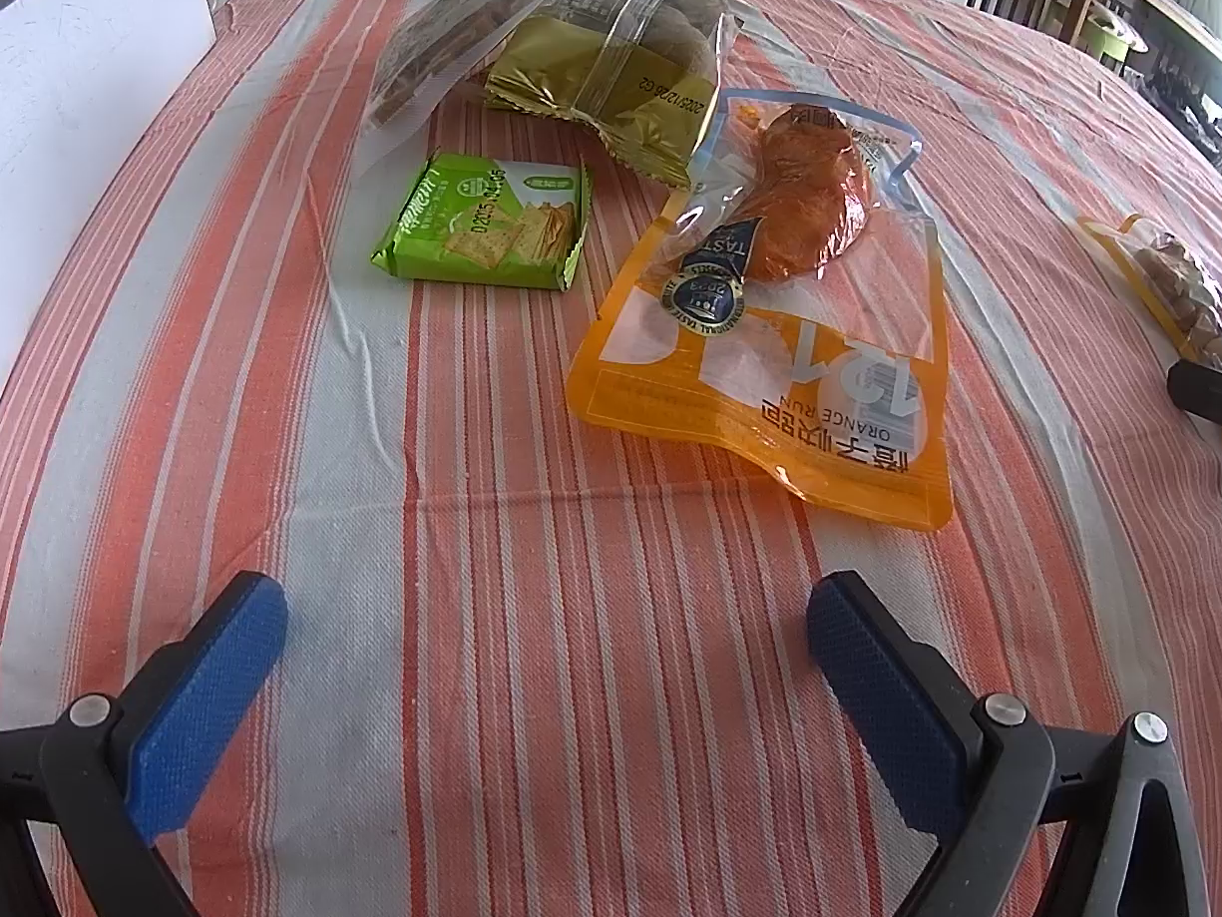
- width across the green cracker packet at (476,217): 5.2 cm
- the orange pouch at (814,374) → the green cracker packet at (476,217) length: 9.8 cm
